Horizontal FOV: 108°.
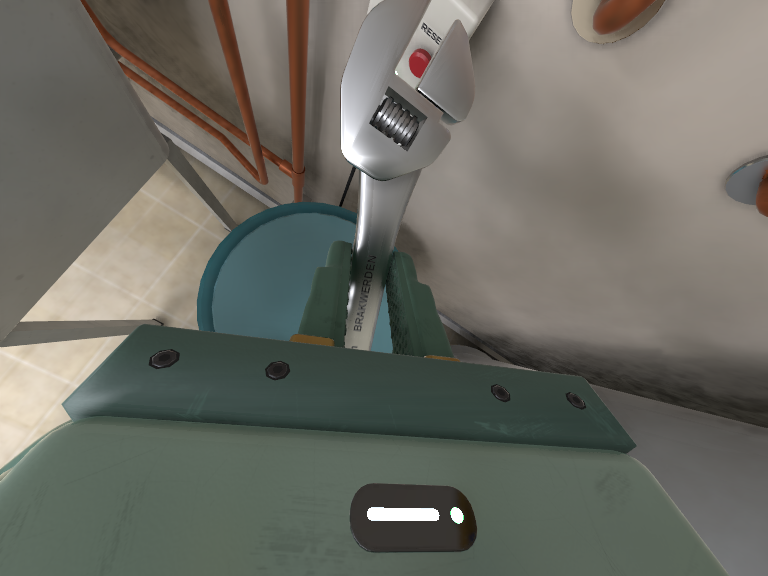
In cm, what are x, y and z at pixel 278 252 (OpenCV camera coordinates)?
(-17.3, -5.8, 46.0)

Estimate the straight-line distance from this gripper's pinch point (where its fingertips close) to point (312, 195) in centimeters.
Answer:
69.4

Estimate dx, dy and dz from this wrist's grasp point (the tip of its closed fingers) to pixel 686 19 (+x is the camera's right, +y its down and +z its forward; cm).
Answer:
(20.6, -16.2, 3.1)

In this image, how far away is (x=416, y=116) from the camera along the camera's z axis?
0.127m

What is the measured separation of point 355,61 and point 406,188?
52 mm

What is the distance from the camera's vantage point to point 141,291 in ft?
3.041

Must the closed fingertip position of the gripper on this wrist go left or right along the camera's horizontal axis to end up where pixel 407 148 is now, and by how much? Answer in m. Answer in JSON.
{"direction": "right", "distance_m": 0.018}

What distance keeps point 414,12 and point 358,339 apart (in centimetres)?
14.6

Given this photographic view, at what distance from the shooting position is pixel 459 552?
39 mm

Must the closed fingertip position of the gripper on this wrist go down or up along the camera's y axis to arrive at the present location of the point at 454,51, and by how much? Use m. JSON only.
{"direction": "up", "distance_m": 0.080}

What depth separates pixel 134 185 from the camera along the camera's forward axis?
1.589 feet

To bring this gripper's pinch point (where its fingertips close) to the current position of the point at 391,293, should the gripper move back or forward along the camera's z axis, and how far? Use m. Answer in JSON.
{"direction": "back", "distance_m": 0.019}

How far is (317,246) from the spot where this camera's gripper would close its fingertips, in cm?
34.8

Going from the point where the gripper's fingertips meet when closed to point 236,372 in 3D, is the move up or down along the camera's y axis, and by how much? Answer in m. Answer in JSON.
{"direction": "down", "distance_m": 0.030}

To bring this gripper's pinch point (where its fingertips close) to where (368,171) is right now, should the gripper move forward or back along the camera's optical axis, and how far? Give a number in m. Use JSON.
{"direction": "back", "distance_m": 0.028}

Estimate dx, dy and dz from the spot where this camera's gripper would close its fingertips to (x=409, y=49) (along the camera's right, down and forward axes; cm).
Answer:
(3.1, -20.0, 10.0)

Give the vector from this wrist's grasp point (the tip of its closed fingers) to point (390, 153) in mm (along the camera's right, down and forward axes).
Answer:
(11, -45, -30)

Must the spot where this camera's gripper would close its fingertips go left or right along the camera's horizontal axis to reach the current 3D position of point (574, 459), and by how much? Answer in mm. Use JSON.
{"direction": "right", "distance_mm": 46}

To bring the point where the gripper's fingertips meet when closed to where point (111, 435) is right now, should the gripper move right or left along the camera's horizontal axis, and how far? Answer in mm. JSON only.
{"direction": "left", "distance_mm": 32}

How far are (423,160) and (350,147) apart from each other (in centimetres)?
3.2
